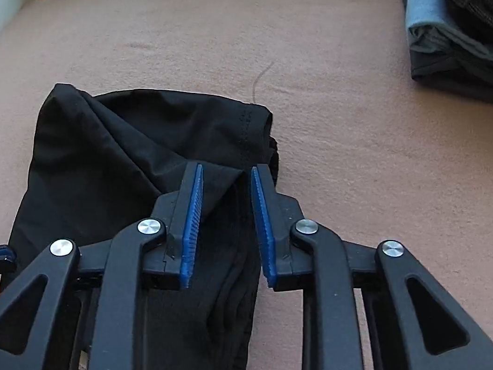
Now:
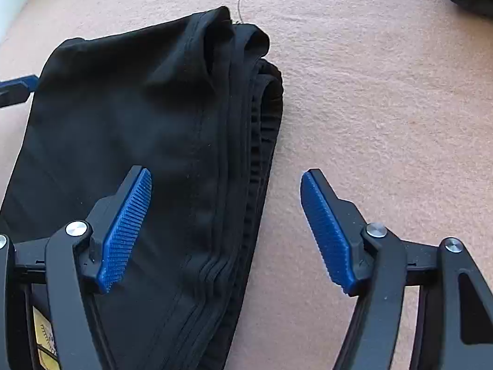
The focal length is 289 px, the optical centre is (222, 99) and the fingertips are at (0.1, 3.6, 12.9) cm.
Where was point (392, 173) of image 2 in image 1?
[359, 217]
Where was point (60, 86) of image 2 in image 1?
[63, 135]
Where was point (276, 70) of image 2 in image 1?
[274, 143]
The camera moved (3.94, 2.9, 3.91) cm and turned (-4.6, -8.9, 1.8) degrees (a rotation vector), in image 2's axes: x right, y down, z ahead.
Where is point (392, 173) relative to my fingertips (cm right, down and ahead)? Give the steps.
In image 1: (359, 217)
Lens distortion: too large to triangulate
Estimated depth ≈ 12.6 cm
Right of the camera ≈ 8.7 cm
Down from the camera ≈ 3.8 cm
From the fingertips = (right, down, depth) - fingertips = (8.7, 3.8, 12.6) - (0.1, 3.6, 12.9) = (8.6, 0.2, -0.3) cm
Would closing now pinch that exact spot? no
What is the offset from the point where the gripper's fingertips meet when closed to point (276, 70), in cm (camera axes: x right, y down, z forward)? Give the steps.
In image 1: (274, 143)
Lens distortion: small
With the camera's turn undone = (274, 143) rotated by (4.6, 8.9, -1.8) degrees = (322, 118)
Disparity in y = 118 - 70 = 48 px
Pixels from centre = 118 - 99 = 19 px
Depth = (focal length × move down - pixels from centre × move ahead) / disparity = (289 × 2.9 - 19 × 3.91) / 48 = (838.1 - 74.29) / 48 = 763.81 / 48 = 15.9 cm
Right of the camera = (x - centre x) × depth / focal length = (276 - 222) × 15.9 / 289 = 3.0 cm
Down from the camera = (y - centre y) × depth / focal length = (70 - 99) × 15.9 / 289 = -1.6 cm
From the fingertips = (right, down, depth) - fingertips = (3.0, -1.6, 15.9) - (0.1, 3.6, 12.9) = (2.9, -5.2, 3.0) cm
Would closing now pinch that exact spot? no
